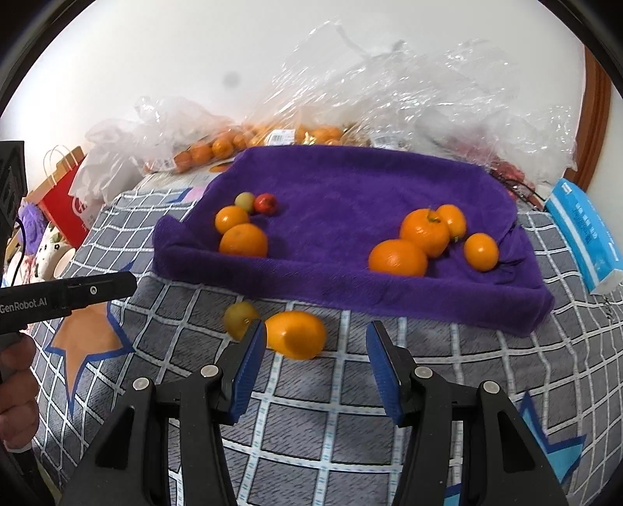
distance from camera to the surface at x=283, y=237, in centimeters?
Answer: Estimated at 22 centimeters.
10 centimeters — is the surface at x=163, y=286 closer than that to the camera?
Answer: nope
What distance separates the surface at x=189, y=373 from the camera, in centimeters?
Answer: Around 15 centimeters.
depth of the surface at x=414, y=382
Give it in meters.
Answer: Roughly 0.07 meters from the viewpoint.
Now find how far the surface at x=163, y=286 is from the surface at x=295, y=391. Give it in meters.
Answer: That's roughly 0.16 meters.
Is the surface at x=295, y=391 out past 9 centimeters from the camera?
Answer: yep
